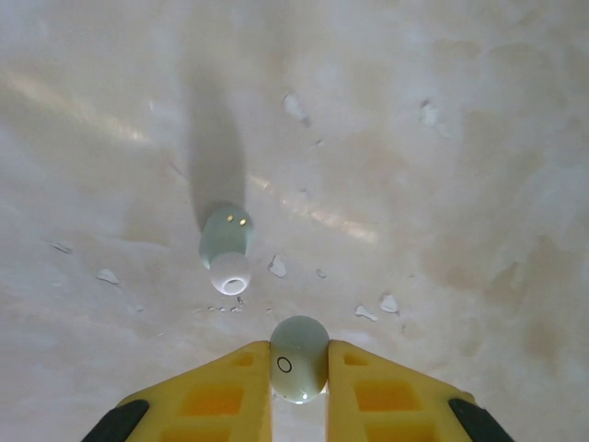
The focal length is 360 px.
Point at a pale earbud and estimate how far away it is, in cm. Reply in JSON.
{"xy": [296, 374], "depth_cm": 8.3}
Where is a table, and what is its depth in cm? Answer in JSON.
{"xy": [460, 138], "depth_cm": 13.7}
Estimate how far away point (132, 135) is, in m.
0.109
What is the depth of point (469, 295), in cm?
15.0
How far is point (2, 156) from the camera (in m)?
0.102
